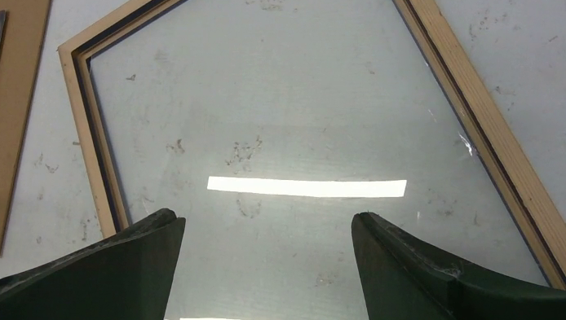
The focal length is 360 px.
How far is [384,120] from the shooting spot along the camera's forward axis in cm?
28.4

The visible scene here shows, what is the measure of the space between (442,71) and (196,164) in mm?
218

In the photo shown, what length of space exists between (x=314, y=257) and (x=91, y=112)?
0.870 feet

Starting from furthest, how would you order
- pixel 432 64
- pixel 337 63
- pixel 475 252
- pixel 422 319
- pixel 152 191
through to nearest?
pixel 152 191
pixel 337 63
pixel 432 64
pixel 475 252
pixel 422 319

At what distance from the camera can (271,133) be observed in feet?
1.012

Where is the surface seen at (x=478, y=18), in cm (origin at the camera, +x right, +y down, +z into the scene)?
(15.0, -10.9, 27.8)

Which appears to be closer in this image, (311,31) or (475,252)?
(475,252)

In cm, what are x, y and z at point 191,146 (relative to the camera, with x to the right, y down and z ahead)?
(-8.6, -1.3, 32.9)

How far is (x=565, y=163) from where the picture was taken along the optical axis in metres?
0.245

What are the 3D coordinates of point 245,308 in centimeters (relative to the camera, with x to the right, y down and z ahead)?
(-3.1, 12.3, 28.8)

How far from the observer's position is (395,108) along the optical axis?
28.3cm

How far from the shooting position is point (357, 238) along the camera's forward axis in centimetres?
14.1

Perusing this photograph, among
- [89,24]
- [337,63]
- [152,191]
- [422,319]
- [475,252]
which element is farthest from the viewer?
[89,24]

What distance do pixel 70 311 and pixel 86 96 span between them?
0.348 metres

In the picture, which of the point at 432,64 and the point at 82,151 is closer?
the point at 432,64

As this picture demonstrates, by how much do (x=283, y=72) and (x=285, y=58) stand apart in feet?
0.042

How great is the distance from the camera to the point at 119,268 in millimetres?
89

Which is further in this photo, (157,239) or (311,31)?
(311,31)

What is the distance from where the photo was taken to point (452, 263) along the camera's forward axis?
0.086 meters

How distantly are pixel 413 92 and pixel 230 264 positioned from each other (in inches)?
8.06

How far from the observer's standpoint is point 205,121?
32.9 cm

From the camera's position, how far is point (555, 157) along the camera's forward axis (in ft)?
0.810
